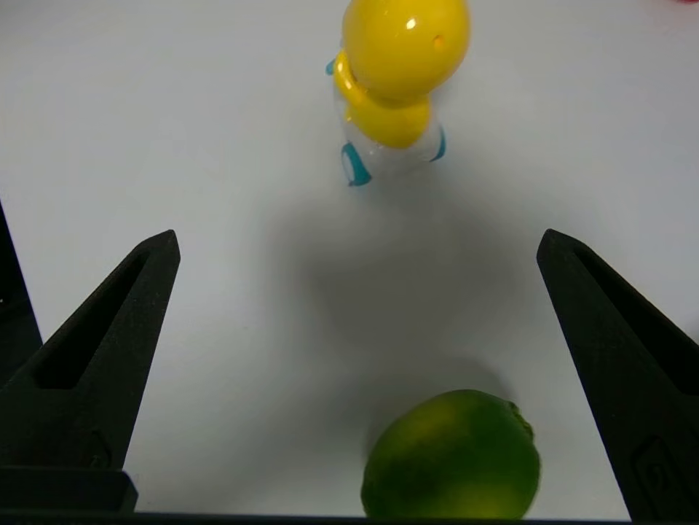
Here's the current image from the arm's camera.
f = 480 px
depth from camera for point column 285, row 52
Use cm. The camera is 31.3 cm from point column 285, row 52.
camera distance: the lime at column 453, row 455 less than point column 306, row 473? Yes
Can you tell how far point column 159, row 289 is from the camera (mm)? The depth is 112 mm.
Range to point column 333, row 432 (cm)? That's 26.2 cm.
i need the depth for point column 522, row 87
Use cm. 32.9 cm, roughly.
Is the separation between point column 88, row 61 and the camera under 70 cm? Yes
